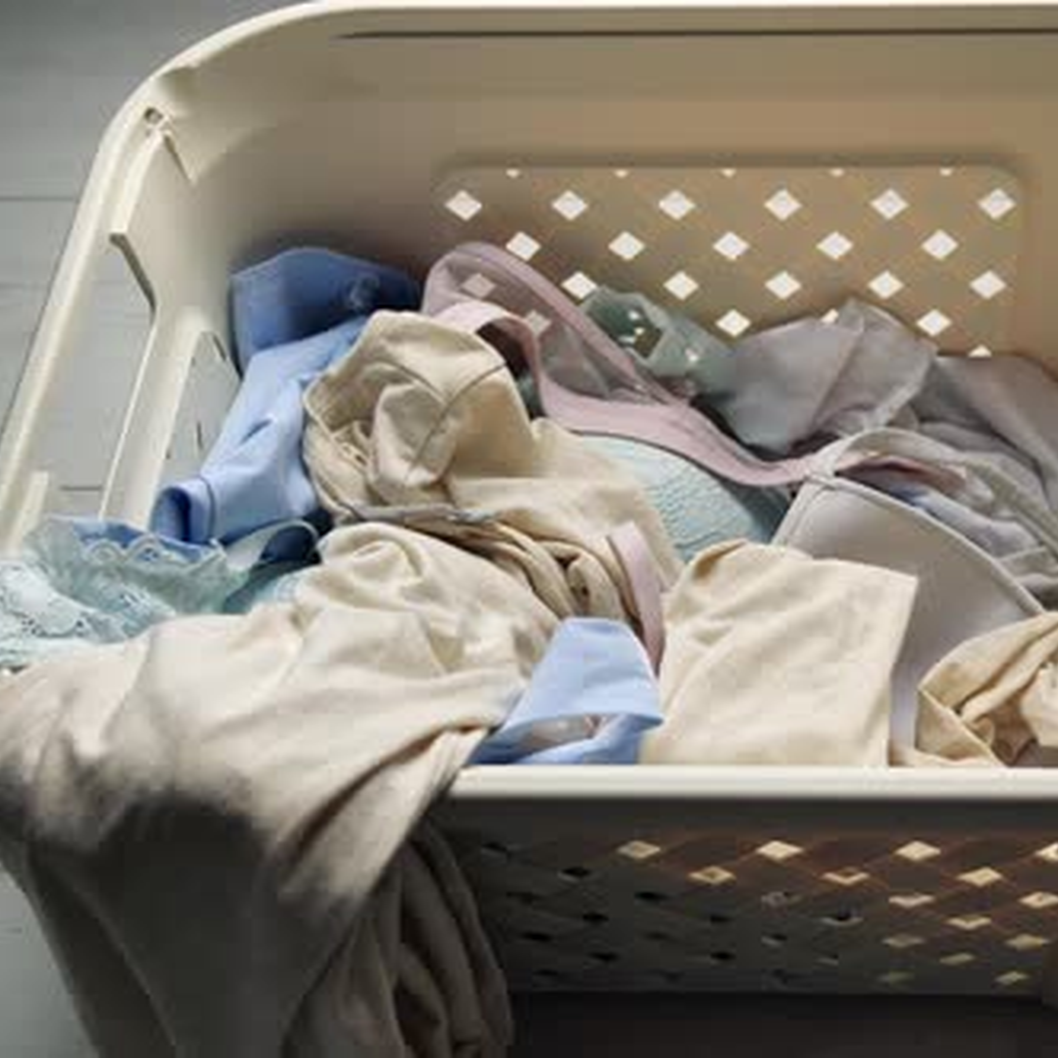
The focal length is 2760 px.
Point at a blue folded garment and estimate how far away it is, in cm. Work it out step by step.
Pixel: (272, 390)
Edges: (205, 543), (339, 256)
Size in the image = sqrt((339 - 205)^2 + (543 - 256)^2) = 317 px
True size ≈ 13.0 cm
Distance = focal length * true size / size in the image = 2760 * 13.0 / 317 = 113.2 cm
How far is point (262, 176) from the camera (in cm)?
114.4
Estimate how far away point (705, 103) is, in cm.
113.1
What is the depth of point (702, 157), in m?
1.150
